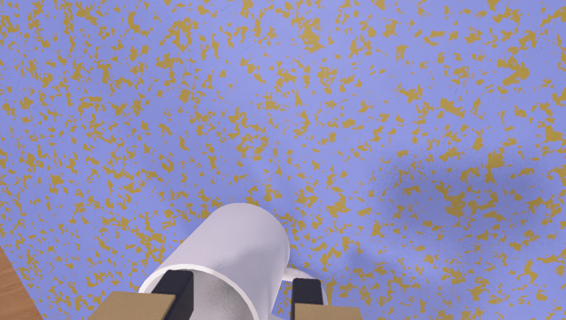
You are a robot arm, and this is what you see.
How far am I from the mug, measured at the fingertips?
~80mm
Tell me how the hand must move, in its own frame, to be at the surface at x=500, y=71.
155mm right, 90mm up, 123mm forward
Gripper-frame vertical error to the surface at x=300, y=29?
120mm up
